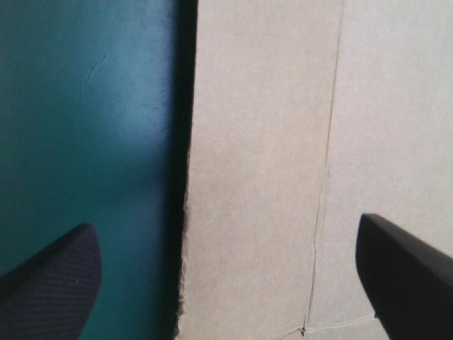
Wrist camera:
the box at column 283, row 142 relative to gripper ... Right 4cm, up 0cm, forward 10cm.
